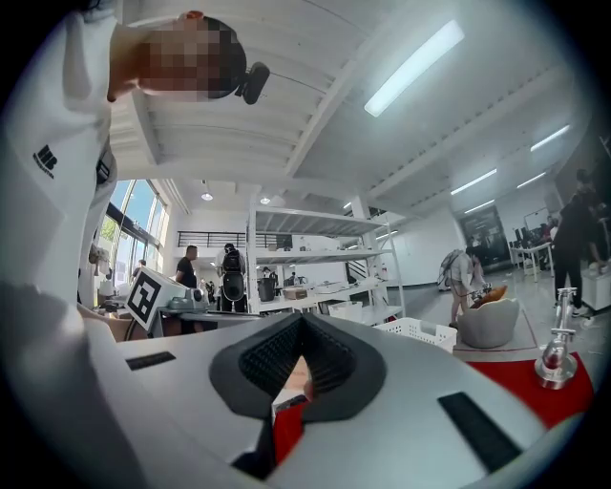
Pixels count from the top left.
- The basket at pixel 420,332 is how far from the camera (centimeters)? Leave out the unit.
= 39.3
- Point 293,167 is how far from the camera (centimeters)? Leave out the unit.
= 199.0
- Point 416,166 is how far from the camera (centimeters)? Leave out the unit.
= 205.2
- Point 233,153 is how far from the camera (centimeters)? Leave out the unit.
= 179.9
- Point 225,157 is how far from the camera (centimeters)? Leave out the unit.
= 182.8
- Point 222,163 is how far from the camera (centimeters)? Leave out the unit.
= 182.7
